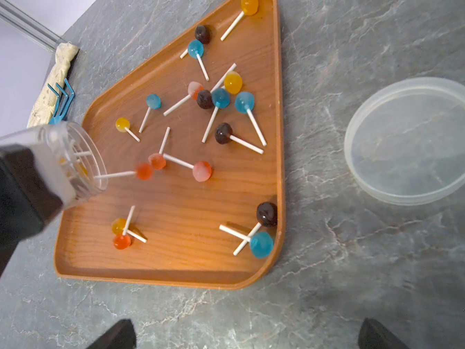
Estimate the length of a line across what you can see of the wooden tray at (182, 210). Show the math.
Physical span ~ 22.5 cm
Edge pixels: (167, 285), (181, 34)
Span in pixels = sqrt((181 - 167)**2 + (285 - 34)**2) = 251 px
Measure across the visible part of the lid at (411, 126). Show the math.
Physical span ~ 5.7 cm
Edge pixels: (391, 85), (446, 195)
Span in pixels = sqrt((446 - 391)**2 + (195 - 85)**2) = 123 px
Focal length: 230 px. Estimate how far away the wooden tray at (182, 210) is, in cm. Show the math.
Depth = focal length * physical span / span in pixels = 230 * 22.5 / 251 = 20.6 cm
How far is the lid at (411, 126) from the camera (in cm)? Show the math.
Depth = focal length * physical span / span in pixels = 230 * 5.7 / 123 = 10.7 cm
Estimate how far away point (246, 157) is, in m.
0.168
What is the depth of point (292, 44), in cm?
17.1
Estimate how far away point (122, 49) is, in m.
0.350
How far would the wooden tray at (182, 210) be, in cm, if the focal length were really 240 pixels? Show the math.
Depth = focal length * physical span / span in pixels = 240 * 22.5 / 251 = 21.5 cm
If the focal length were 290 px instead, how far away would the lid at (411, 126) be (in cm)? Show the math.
Depth = focal length * physical span / span in pixels = 290 * 5.7 / 123 = 13.4 cm
